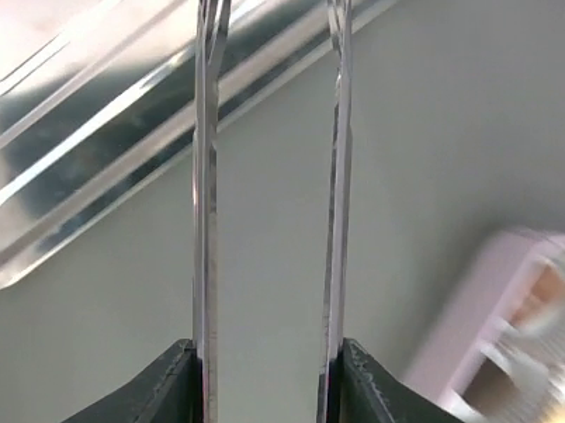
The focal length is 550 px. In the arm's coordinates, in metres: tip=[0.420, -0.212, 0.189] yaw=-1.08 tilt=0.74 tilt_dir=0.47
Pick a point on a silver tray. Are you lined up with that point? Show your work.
Silver tray: at (0, 99)
Going straight down, the gripper lands at: (264, 277)
Offset right in the picture ≈ -0.144 m
Offset up in the picture ≈ 0.100 m
Picture right, in the arm's axes = (cos(yaw), sin(yaw)) = (cos(-1.08), sin(-1.08)) = (0.471, -0.882)
Picture up, in the arm's axes = (-sin(yaw), cos(yaw)) = (0.882, 0.471)
Move = offset right × picture right + offset up × picture up = -0.144 × (0.471, -0.882) + 0.100 × (0.882, 0.471) = (0.020, 0.174) m
Target = tip + move = (0.420, -0.212) + (0.020, 0.174) = (0.440, -0.038) m
Length of the move = √(0.020² + 0.174²) = 0.175 m
Lined up (within 0.02 m)? 0.175 ≥ 0.02, so no
